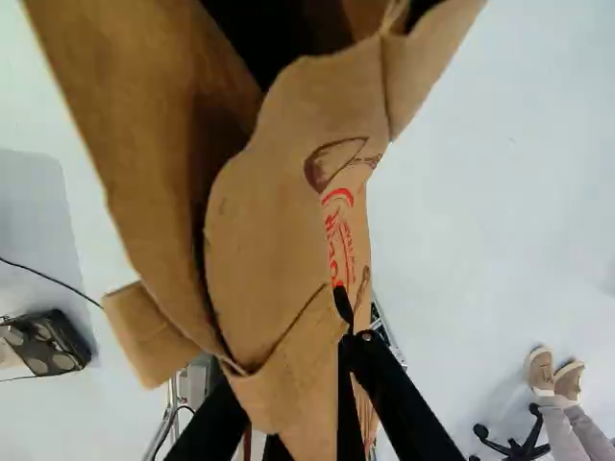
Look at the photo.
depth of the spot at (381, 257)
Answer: 41.0in.
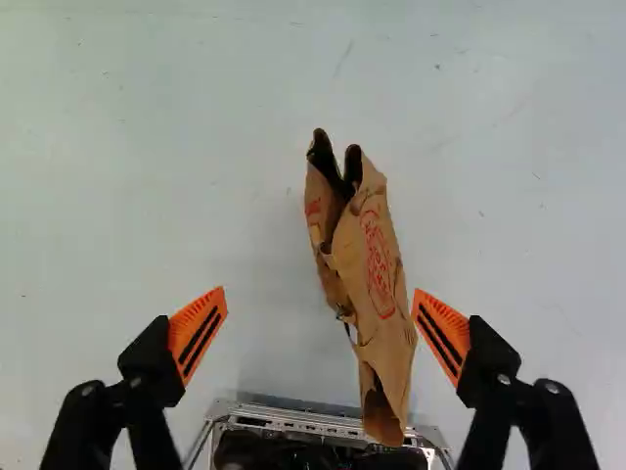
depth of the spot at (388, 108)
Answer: 21.3in.
